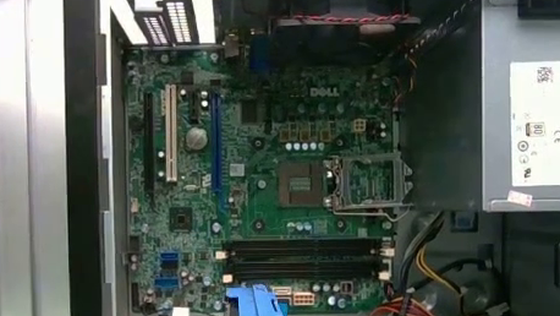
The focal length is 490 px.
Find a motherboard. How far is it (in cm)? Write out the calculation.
Position in the image: (268, 176)
Edges: (130, 181), (404, 176)
Span in the image = √((404 - 130)² + (181 - 176)²) = 274 px
Actual span ≈ 24.4 cm
Depth = focal length · actual span / span in the image = 490 · 24.4 / 274 = 43.6 cm
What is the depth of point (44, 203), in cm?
46.2
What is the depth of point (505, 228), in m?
0.45
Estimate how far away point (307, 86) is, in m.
0.44
